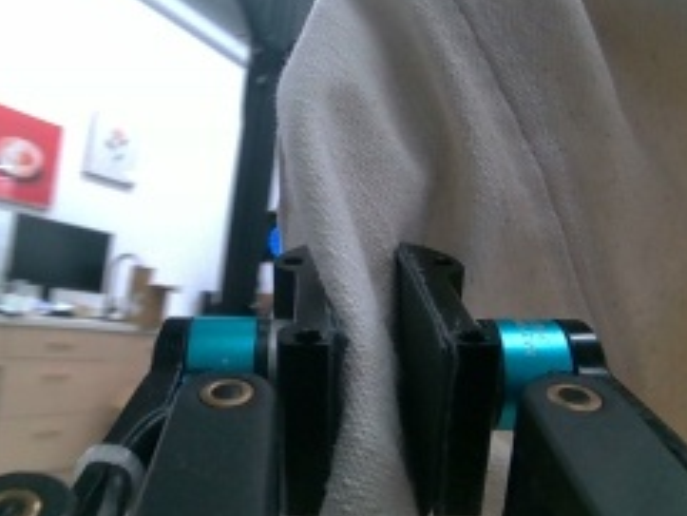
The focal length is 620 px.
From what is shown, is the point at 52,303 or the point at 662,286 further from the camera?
the point at 52,303

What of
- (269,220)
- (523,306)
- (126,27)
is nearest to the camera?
(523,306)

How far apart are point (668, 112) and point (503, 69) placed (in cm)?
5.0

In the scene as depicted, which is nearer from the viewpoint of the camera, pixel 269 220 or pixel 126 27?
pixel 269 220

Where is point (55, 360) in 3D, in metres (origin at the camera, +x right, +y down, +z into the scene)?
(-1.486, 0.529, 3.081)

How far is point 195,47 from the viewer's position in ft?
15.39

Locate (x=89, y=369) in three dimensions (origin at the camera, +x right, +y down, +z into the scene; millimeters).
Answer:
(-1379, 604, 3258)

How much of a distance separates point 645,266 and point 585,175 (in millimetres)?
31

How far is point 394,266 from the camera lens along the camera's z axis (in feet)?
0.38

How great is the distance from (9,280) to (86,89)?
52.75 inches

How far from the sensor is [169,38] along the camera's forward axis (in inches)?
175.85

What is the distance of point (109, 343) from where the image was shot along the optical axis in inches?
133.20

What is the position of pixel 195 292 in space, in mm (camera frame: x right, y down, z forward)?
(-1125, 259, 4613)

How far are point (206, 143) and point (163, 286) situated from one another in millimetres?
1472

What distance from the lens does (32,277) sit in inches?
134.02

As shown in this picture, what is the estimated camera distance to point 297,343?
8.3cm

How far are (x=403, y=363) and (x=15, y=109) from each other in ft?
12.96

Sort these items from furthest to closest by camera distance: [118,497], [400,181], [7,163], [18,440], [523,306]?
1. [7,163]
2. [18,440]
3. [523,306]
4. [400,181]
5. [118,497]

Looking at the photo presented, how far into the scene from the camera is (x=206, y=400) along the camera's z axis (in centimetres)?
7.0

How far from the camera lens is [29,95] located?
3.52m

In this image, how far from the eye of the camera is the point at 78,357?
126.03 inches

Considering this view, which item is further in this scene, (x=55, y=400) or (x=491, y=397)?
(x=55, y=400)

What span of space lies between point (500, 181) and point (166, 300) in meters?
3.80
